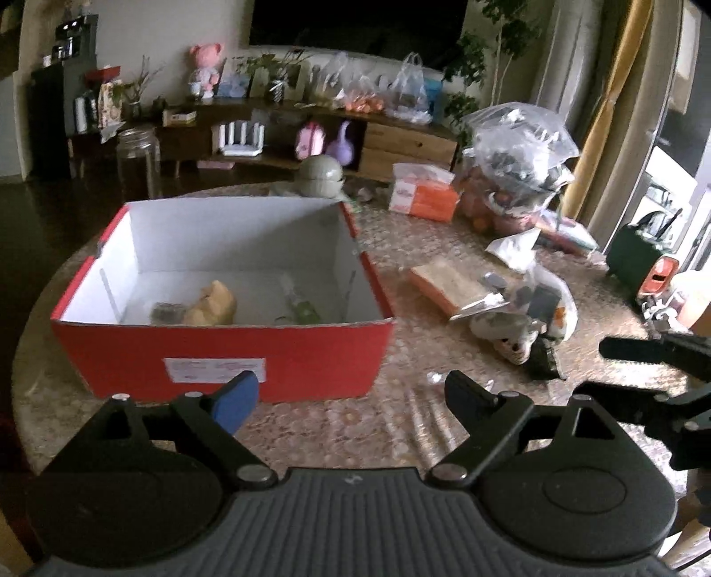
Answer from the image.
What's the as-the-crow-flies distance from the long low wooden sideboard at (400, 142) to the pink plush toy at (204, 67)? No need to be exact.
distance from the long low wooden sideboard at (400, 142) to the pink plush toy at (204, 67) is roughly 1295 mm
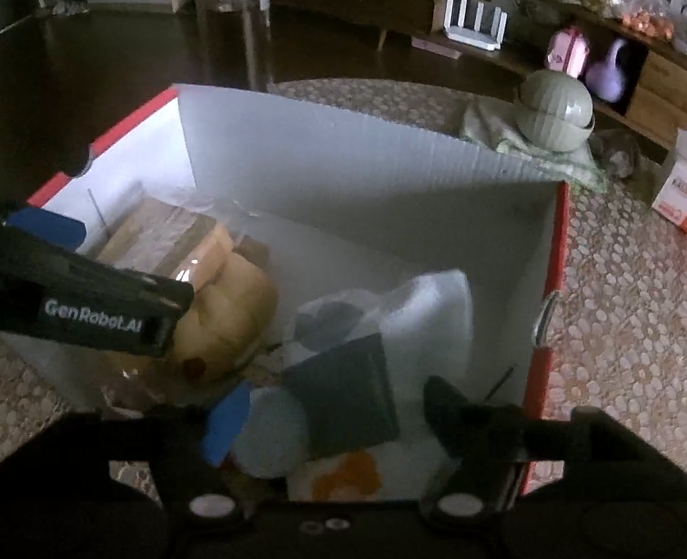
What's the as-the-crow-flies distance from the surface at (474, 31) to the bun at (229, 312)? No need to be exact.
distance from the surface at (474, 31) to the bun at (229, 312) is roughly 1803 mm
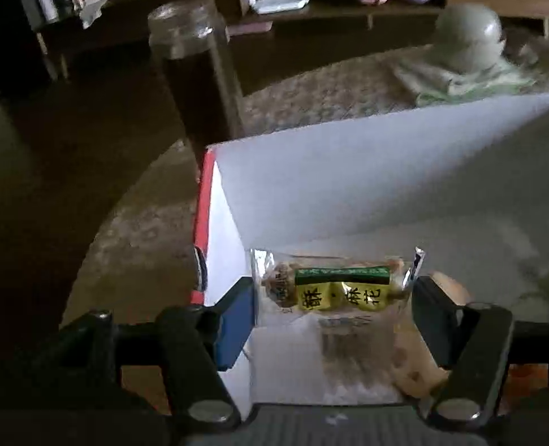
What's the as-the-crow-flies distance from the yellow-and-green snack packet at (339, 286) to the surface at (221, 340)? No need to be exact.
distance from the yellow-and-green snack packet at (339, 286) to the surface at (221, 340) is roughly 56 mm
